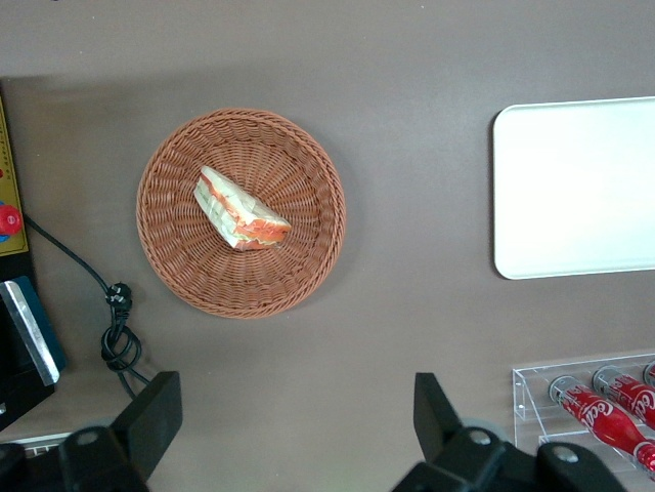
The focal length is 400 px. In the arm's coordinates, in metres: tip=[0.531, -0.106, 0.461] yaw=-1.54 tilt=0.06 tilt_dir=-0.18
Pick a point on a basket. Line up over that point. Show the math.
Basket: at (306, 276)
Where the gripper would land: (316, 256)
Offset right in the image ~ -0.015 m
Offset up in the image ~ -0.029 m
Image right, in the arm's axes = (cos(yaw), sin(yaw)) = (cos(-1.54), sin(-1.54)) = (0.031, -1.000)
Image up, in the arm's axes = (-sin(yaw), cos(yaw)) = (1.000, 0.031)
Move = offset right * image right + offset up * image up = -0.015 * (0.031, -1.000) + (-0.029) * (1.000, 0.031) = (-0.029, 0.014) m
New position = tip + move = (0.531, -0.106) + (-0.029, 0.014) = (0.502, -0.092) m
Length of the move = sqrt((-0.029)**2 + 0.014**2) = 0.032 m
Lined up before moving (within 0.02 m)? 0.032 >= 0.02, so no
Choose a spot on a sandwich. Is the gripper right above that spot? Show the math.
Sandwich: at (239, 211)
Where the gripper would land: (316, 256)
Offset right in the image ~ -0.092 m
Offset up in the image ~ 0.067 m
Image right, in the arm's axes = (cos(yaw), sin(yaw)) = (cos(-1.54), sin(-1.54)) = (0.031, -1.000)
Image up, in the arm's axes = (-sin(yaw), cos(yaw)) = (1.000, 0.031)
Move = offset right * image right + offset up * image up = -0.092 * (0.031, -1.000) + 0.067 * (1.000, 0.031) = (0.064, 0.094) m
New position = tip + move = (0.531, -0.106) + (0.064, 0.094) = (0.595, -0.012) m
Length of the move = sqrt(0.064**2 + 0.094**2) = 0.114 m
Lined up (within 0.02 m)? 0.114 >= 0.02, so no
